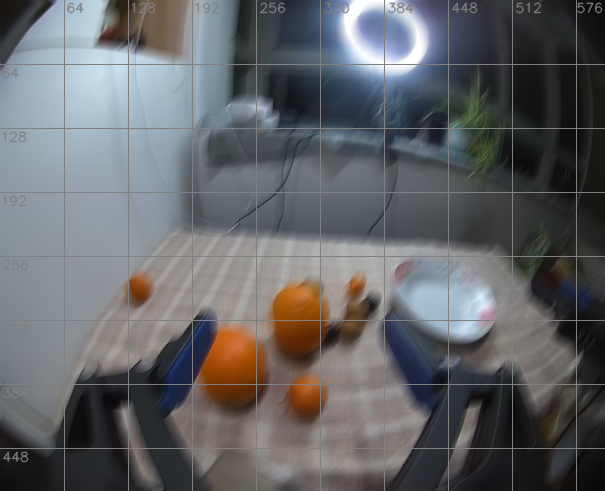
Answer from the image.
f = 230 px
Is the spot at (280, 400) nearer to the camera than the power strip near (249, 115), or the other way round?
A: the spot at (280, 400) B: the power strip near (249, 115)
A
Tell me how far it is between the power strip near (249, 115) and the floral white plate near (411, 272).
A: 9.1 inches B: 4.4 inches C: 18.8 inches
C
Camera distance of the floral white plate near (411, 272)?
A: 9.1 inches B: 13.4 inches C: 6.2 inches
B
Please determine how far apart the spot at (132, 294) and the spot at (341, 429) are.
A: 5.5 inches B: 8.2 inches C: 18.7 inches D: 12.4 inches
D
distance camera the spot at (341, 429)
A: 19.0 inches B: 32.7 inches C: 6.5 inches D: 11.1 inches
C
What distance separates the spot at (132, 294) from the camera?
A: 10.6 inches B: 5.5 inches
A
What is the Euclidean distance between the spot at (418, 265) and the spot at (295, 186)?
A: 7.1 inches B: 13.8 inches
B
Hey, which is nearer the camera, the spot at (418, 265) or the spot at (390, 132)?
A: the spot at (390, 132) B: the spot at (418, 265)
B
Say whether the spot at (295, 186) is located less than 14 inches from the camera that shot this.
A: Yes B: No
B
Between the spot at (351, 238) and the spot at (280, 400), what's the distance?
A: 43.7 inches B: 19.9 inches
B
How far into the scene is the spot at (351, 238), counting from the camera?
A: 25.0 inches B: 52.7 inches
A
